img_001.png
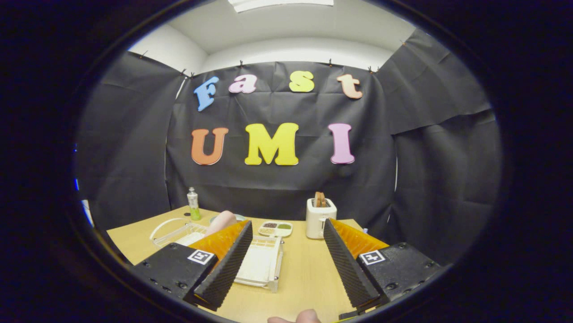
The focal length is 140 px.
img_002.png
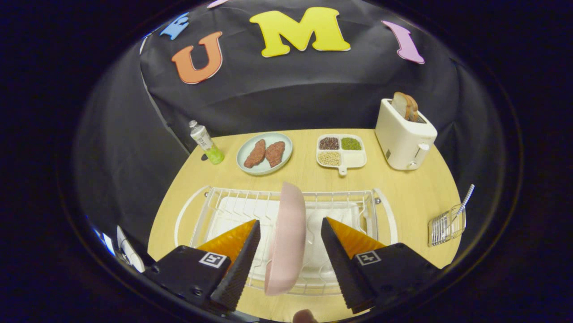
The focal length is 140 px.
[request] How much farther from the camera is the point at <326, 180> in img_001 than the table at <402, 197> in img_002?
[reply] 58.0 cm
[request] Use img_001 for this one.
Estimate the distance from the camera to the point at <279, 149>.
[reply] 88.5 cm
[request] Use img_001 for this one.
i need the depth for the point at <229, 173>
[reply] 88.5 cm
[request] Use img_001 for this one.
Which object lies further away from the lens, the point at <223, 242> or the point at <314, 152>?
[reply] the point at <314, 152>
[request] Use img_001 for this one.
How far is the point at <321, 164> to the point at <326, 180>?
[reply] 12.1 cm
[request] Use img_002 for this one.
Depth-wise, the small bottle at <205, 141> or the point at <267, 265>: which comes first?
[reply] the point at <267, 265>
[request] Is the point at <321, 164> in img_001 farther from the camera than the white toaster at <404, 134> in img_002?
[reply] yes
